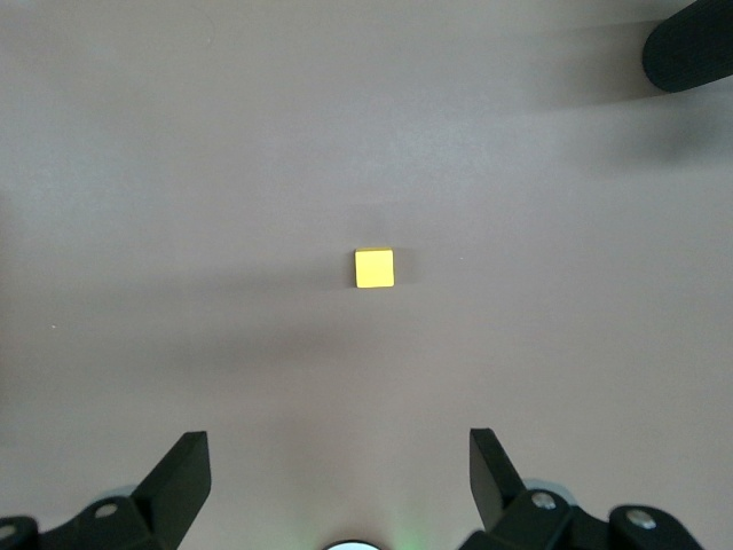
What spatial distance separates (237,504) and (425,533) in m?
0.314

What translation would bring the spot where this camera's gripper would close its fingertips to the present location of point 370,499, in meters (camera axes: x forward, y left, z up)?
(0.557, -0.013, -0.303)

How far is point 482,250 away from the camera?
64.9 centimetres

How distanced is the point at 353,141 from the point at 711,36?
0.422 meters

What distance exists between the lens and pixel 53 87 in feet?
2.004

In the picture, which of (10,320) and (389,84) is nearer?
(389,84)

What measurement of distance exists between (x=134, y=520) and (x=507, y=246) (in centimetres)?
61.2

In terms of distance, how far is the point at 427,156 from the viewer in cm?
62.6

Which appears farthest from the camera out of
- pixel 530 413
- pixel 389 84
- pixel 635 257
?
pixel 530 413

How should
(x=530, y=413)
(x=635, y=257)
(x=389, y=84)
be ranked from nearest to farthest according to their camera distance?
(x=389, y=84), (x=635, y=257), (x=530, y=413)

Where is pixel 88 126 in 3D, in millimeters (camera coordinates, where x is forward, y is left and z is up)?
(620, 396, 212)

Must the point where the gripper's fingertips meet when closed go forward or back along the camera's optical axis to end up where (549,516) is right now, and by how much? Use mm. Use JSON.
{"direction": "back", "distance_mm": 65}

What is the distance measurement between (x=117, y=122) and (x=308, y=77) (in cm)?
27.7

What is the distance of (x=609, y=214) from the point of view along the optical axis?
639 mm

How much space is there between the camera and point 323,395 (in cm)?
68.9

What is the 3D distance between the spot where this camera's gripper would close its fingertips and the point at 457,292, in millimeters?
518

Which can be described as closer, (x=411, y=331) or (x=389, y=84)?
(x=389, y=84)

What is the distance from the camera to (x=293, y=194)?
636mm

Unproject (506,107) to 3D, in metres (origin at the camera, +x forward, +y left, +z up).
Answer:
(0.614, -0.191, 0.236)

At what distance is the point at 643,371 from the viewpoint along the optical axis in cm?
68.0

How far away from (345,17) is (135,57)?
293 mm

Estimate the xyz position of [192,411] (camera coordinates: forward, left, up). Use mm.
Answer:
(695, 278, -213)

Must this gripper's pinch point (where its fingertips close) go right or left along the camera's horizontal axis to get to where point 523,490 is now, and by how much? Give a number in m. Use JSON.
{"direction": "right", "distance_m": 0.051}

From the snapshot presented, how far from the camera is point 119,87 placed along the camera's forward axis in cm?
61.1

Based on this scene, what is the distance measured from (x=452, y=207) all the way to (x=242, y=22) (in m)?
0.385

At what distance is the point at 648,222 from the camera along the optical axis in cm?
64.1
